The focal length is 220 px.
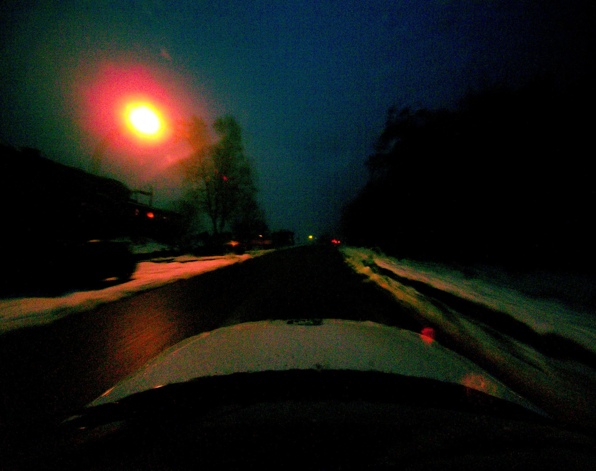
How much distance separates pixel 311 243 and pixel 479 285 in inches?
2285

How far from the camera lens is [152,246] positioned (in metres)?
18.8

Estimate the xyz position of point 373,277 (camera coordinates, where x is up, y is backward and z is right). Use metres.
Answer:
(-1.46, -7.54, 2.41)

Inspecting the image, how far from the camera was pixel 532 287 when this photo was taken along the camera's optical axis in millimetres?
6929

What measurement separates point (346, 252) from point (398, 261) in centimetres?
682

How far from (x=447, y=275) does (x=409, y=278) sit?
107cm

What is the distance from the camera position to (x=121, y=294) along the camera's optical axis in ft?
19.2

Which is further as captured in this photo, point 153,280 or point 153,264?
point 153,264

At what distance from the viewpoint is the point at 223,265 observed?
38.1 feet

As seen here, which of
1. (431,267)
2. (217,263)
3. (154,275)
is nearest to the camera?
(154,275)

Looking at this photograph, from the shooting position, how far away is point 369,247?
21.5 m

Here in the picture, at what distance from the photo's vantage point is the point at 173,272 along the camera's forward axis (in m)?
9.15

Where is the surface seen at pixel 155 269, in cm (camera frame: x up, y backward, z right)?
(-168, -1073, -704)

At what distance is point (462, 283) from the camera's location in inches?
224

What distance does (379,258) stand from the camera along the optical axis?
41.9ft

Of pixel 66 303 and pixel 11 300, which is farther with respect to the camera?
pixel 11 300

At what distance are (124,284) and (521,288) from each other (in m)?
11.5

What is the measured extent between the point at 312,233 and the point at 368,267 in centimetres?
5430

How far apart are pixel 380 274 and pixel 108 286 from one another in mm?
8487

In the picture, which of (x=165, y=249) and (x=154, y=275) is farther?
(x=165, y=249)

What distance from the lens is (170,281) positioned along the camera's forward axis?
7580 mm

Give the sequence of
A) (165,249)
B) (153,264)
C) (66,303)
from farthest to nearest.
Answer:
(165,249)
(153,264)
(66,303)

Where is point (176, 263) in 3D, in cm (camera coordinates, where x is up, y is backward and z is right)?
(-175, -1348, -760)
